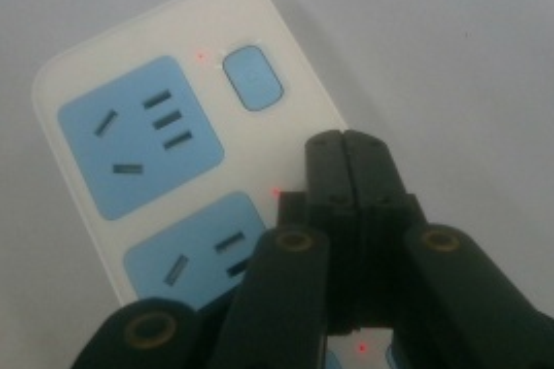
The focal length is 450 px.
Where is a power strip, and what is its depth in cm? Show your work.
Position in the image: (182, 104)
Edges: (79, 205), (322, 88)
Size in pixels = sqrt((322 - 79)^2 + (205 - 88)^2) = 270 px
Actual size ≈ 6.9 cm
Distance from the camera = focal length * actual size / size in pixels = 450 * 6.9 / 270 = 11.5 cm
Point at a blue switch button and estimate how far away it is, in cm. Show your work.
Position in the image: (256, 81)
Edges: (238, 50), (268, 106)
Size in pixels = sqrt((268 - 238)^2 + (106 - 50)^2) = 64 px
Actual size ≈ 1.8 cm
Distance from the camera = focal length * actual size / size in pixels = 450 * 1.8 / 64 = 12.7 cm
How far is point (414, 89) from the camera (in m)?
0.152
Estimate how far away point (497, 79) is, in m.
0.154
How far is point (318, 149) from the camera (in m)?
0.105
